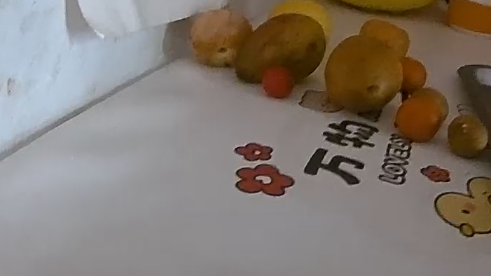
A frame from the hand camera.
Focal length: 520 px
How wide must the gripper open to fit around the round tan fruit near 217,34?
0.043 meters.

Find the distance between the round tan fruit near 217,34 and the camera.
0.388 meters.

